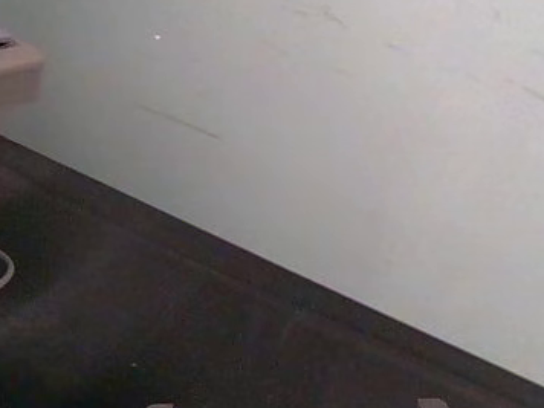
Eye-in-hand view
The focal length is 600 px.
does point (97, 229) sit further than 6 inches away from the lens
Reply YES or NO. YES
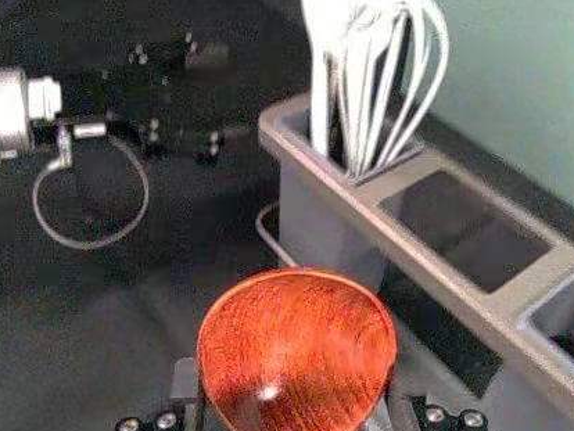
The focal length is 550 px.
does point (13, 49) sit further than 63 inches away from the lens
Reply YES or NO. NO
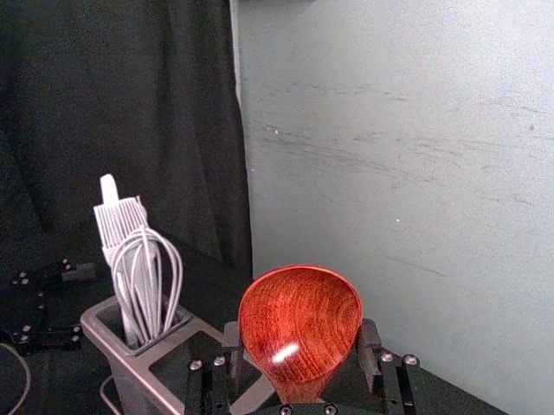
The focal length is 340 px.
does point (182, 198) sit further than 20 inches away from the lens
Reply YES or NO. YES
